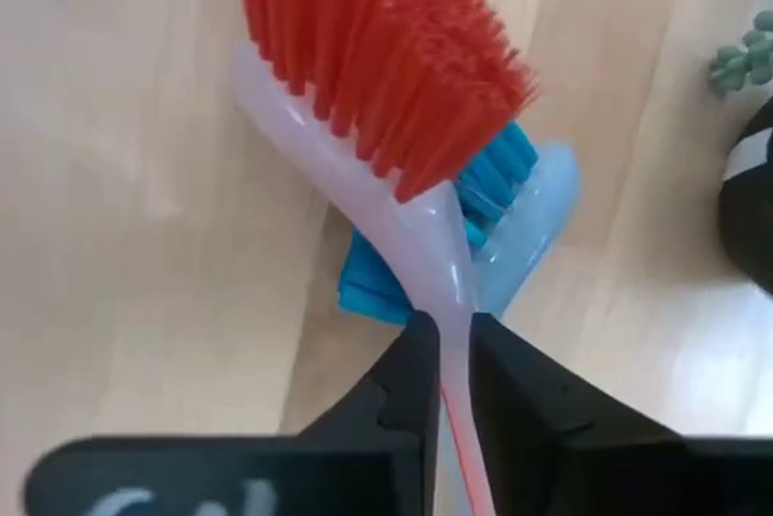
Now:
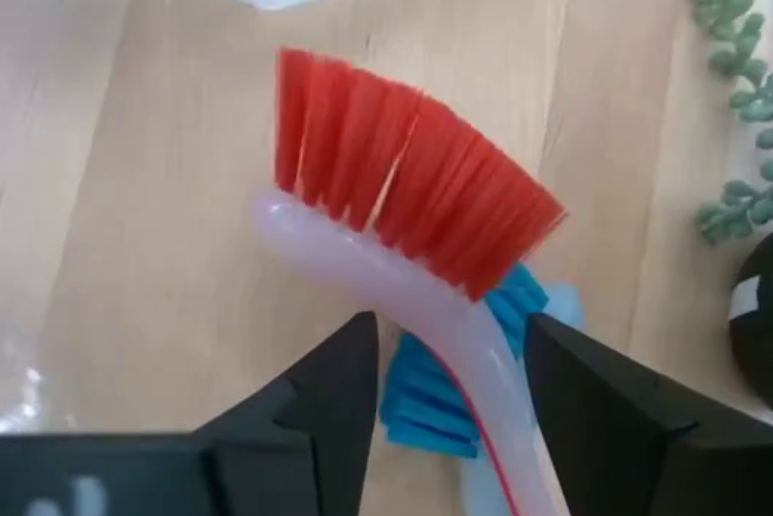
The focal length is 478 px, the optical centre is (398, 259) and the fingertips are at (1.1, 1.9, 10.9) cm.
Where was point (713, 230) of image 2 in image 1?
[725, 77]
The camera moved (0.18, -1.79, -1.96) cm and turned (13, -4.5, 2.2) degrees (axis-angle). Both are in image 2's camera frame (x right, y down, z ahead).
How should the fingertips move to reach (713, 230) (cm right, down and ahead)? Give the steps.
In image 1: (725, 77)
Lens distortion: small
Without the rotation = (725, 77) rotated by (-13, 4.5, -2.2) degrees = (755, 174)
Shift in y = 174 - 230 = -56 px
Pixels from centre = 174 - 259 = -85 px
Depth = (focal length · move down - pixels from centre · move ahead) / shift = (478 · (-1.79) - (-85) · (-1.96)) / (-56) = (-855.62 - 166.6) / (-56) = -1022.22 / (-56) = 18.3 cm
Right of the camera = (x - centre x) · depth / focal length = (713 - 398) · 18.3 / 478 = 12.1 cm
Down from the camera = (y - centre y) · depth / focal length = (230 - 259) · 18.3 / 478 = -1.1 cm
From the fingertips = (right, down, depth) - fingertips = (12.1, -1.1, 18.3) - (1.1, 1.9, 10.9) = (11.0, -3.0, 7.4) cm
Between the fingers? no
